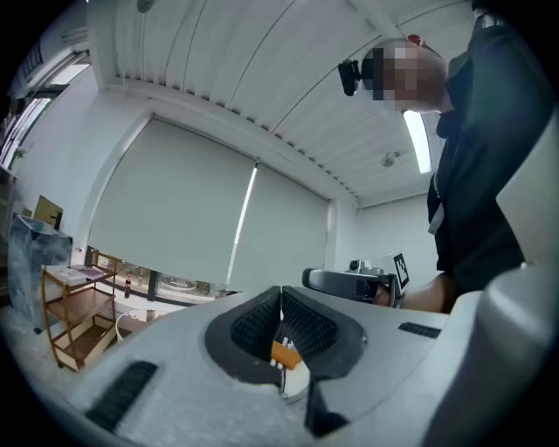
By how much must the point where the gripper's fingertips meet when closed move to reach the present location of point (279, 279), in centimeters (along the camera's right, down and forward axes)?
(1.9, 76.5, 173.4)

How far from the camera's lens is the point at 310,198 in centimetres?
251.5

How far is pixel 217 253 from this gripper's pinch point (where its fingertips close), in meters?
1.539

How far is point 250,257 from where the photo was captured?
1.654 meters

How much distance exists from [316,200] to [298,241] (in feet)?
3.292

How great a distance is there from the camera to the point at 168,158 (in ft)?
4.058

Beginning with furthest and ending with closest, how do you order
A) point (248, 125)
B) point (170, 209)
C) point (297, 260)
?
point (297, 260) → point (248, 125) → point (170, 209)

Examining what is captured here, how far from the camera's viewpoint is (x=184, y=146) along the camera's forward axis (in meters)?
1.363

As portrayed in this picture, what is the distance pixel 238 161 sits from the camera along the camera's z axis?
5.832 ft

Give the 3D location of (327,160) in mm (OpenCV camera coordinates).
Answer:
(886, -1138, 2136)

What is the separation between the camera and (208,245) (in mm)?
1400

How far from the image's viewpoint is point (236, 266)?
5.037ft

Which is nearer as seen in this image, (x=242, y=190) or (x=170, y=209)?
(x=170, y=209)

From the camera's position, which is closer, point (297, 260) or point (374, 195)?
point (297, 260)

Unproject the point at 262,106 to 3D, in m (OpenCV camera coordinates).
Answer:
(-0.204, -1.530, 1.383)

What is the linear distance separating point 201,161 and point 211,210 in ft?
2.258

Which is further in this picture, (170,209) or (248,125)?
(248,125)

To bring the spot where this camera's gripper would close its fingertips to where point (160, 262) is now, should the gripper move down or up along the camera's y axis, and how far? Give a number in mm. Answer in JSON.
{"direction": "down", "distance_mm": 346}

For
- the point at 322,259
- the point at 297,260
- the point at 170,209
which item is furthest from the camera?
the point at 322,259

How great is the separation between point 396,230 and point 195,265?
142.54 inches

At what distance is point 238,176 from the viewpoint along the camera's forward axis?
1.746 m

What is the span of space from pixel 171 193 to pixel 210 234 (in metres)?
0.662

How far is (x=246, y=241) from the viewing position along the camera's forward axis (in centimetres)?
167.1

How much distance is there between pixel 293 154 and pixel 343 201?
1617 mm

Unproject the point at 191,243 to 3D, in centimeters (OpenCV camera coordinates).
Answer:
(-95.1, 21.2, 129.9)

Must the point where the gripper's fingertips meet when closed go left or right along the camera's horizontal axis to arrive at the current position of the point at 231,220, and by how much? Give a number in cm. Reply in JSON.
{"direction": "left", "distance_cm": 58.8}

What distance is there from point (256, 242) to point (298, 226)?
2.668 feet
